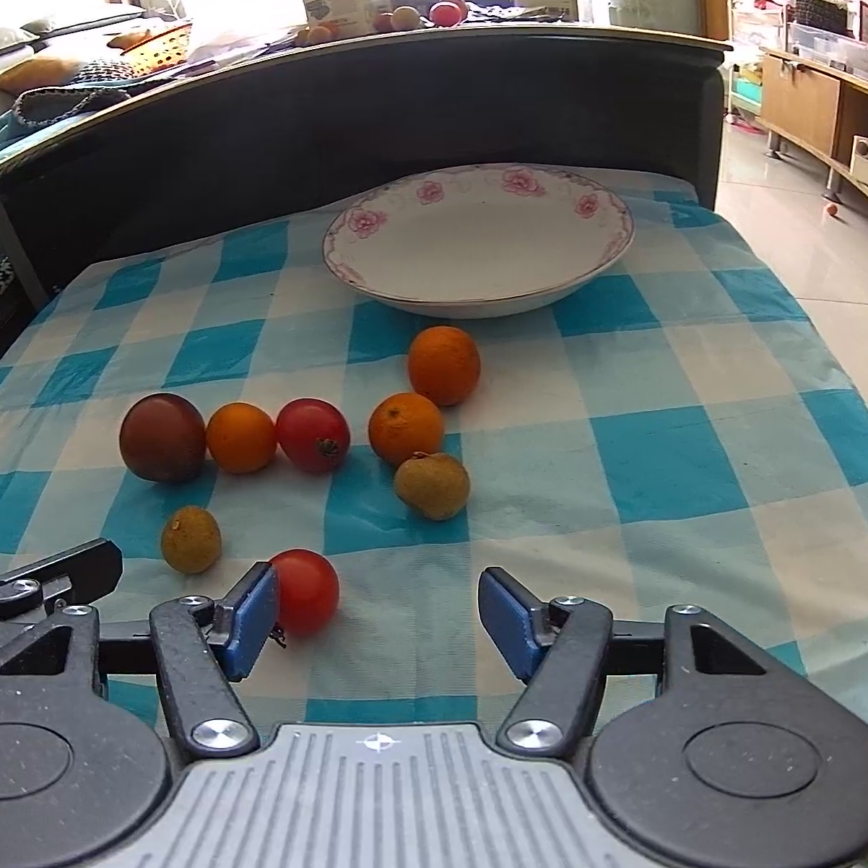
Would a robot that believes the red tomato at x=313, y=431 is further left than the dark brown fruit at x=164, y=431 in this view be mistaken?
Options: no | yes
yes
If the red tomato at x=313, y=431 were exchanged with the dark brown fruit at x=164, y=431, would the red tomato at x=313, y=431 have to travel rightward in the camera's view?
Options: yes | no
no
